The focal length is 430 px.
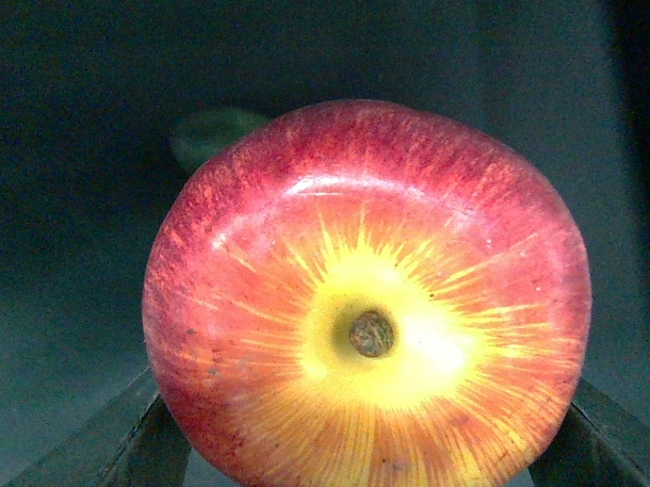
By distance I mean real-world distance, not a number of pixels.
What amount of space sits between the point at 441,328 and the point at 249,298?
29 millimetres

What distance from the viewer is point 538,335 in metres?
0.063

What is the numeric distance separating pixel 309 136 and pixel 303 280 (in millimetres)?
22

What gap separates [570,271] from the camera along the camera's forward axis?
6.4 centimetres

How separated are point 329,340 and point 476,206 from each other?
1.16 inches

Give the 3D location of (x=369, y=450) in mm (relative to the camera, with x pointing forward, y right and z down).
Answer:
(63, 7, 31)

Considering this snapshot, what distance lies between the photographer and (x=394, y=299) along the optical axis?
64mm

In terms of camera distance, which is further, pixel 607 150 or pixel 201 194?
pixel 607 150

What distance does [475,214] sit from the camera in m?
0.061

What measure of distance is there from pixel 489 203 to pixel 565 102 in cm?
39.5

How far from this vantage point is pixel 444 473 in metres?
0.064

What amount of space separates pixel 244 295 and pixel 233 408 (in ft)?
0.059

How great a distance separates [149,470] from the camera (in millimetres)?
68

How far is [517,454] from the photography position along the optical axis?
66 millimetres

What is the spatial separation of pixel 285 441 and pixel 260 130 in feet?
0.162

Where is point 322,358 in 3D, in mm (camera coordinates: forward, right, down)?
(65, 0, 18)

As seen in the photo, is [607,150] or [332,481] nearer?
[332,481]

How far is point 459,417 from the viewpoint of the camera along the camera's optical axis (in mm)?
64

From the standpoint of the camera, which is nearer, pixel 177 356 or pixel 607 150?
pixel 177 356

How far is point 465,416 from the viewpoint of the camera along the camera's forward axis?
0.064 m

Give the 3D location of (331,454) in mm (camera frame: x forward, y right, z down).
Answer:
(63, 1, 32)
